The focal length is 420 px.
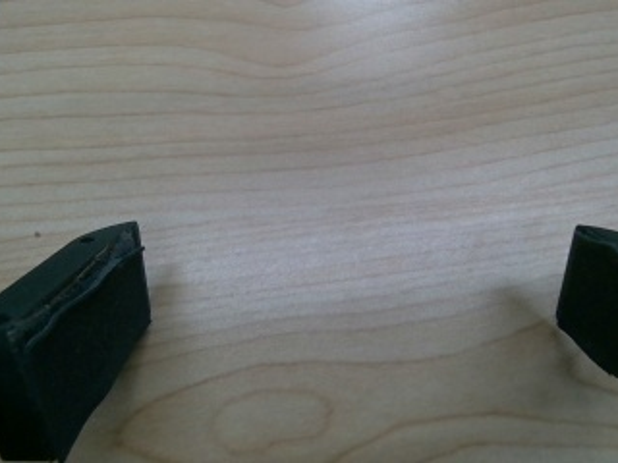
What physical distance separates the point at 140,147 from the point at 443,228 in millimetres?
85

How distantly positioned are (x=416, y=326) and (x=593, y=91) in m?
0.091

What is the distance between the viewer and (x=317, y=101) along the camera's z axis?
122mm

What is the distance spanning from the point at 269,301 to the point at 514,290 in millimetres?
60

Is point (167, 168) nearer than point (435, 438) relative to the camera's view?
No

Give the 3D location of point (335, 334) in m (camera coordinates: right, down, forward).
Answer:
(0.006, 0.024, 0.098)

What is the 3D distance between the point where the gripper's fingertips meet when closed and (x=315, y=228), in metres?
0.010

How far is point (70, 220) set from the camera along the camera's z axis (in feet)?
0.354

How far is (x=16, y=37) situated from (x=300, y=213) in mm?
107

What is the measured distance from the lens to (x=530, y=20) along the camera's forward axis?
0.439 ft

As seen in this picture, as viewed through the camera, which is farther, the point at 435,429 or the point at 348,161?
the point at 348,161

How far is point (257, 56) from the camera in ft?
0.418

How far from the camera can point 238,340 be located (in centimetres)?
9.7

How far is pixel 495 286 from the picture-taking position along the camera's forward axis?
0.102 metres

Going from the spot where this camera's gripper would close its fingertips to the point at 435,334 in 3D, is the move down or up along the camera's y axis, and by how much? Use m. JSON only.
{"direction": "down", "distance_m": 0.022}

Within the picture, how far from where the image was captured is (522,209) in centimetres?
11.0

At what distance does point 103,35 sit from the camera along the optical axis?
130mm

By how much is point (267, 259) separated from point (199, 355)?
27 mm

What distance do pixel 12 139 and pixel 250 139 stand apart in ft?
0.219

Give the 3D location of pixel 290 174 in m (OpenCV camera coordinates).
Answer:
(-0.005, -0.015, 0.113)

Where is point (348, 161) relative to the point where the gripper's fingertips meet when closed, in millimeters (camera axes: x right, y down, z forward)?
(1, -21, 3)

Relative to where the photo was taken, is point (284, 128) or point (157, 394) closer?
point (157, 394)

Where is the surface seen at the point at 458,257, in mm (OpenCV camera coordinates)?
(38, 7, 105)

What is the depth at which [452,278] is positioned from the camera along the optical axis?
0.103 meters

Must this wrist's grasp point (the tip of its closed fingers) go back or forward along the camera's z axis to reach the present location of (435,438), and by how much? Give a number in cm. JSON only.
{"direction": "back", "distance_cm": 2.2}
